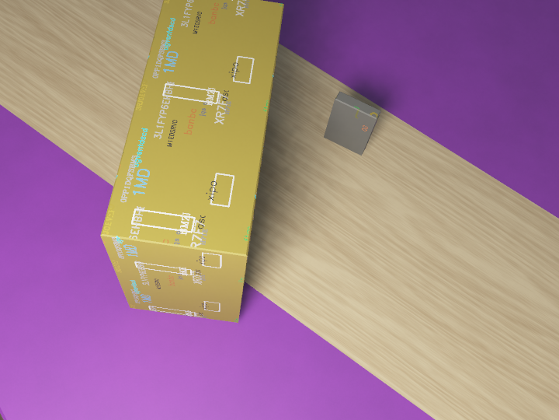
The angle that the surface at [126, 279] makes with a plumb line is 0°.
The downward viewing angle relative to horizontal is 63°.
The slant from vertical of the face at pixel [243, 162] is 90°.
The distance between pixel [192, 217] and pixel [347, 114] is 0.20 m.
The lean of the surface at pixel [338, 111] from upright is 0°.
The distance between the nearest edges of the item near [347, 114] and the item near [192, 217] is 0.05 m.
